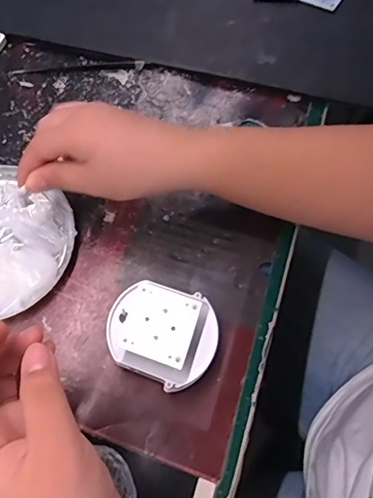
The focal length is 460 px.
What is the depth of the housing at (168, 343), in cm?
30.7
